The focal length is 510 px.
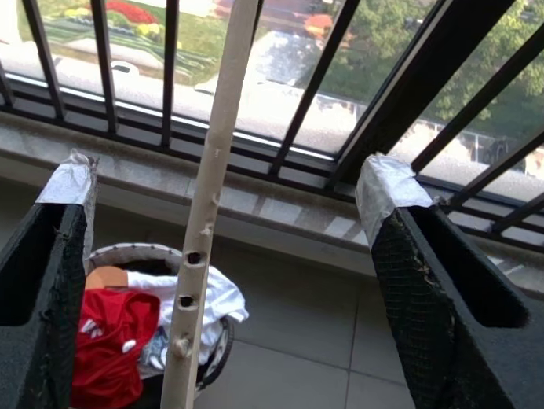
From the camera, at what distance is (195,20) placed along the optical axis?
2.697 feet

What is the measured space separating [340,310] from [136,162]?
25.99 inches

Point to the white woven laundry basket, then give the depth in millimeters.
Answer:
(123, 253), 1037 millimeters

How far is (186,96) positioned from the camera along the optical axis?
1.04 m

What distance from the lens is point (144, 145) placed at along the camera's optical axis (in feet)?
3.73

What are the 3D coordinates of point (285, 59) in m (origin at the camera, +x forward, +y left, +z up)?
(0.887, -0.019, 0.250)

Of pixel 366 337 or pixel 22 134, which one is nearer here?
pixel 22 134

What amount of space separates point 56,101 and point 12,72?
0.14 m

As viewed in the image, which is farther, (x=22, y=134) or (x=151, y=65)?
(x=22, y=134)

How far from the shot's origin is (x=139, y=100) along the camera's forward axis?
108.8 cm

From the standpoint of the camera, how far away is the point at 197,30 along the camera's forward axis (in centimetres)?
84.6

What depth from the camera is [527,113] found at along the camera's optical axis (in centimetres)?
92.3

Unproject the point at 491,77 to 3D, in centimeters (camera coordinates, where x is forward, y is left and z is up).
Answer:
(84.9, -33.2, 19.7)

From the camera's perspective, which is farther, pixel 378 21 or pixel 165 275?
pixel 165 275

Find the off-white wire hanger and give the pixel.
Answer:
(204, 203)

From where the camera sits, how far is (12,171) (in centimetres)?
124.4

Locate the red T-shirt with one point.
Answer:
(110, 351)

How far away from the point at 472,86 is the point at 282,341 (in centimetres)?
77.2

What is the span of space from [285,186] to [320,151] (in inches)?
4.44

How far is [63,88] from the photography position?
1.08 metres
